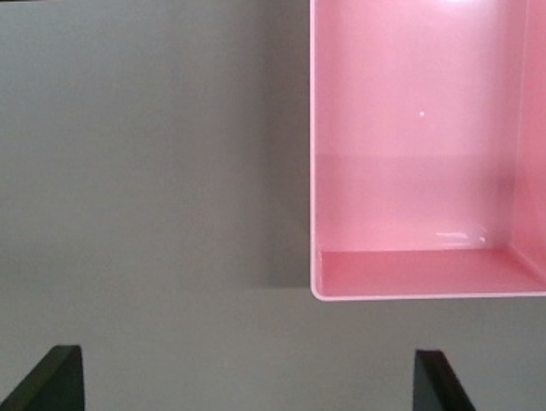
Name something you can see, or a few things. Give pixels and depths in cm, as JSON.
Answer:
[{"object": "bin", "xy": [447, 115], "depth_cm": 58.2}]

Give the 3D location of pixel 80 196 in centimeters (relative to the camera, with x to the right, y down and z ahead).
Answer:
(-20.7, -1.1, 61.4)

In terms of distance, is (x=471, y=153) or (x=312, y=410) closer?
(x=471, y=153)

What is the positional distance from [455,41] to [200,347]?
17.23 inches

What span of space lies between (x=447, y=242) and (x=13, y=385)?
0.52 metres

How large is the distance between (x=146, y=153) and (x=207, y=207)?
0.09m

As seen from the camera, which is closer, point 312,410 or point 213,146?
point 213,146

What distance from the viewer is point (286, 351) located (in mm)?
664

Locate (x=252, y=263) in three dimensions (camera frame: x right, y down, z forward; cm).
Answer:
(-2.2, 6.3, 63.4)

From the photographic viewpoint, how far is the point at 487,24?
55.4 cm

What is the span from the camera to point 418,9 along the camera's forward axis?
0.55m

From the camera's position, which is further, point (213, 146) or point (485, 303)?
point (485, 303)

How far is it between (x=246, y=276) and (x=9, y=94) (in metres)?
0.32

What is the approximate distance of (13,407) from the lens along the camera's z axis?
0.12 metres

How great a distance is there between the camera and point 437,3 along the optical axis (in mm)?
549

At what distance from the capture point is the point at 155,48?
1.866ft

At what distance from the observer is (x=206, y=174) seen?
60.6cm

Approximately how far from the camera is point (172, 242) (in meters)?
0.63
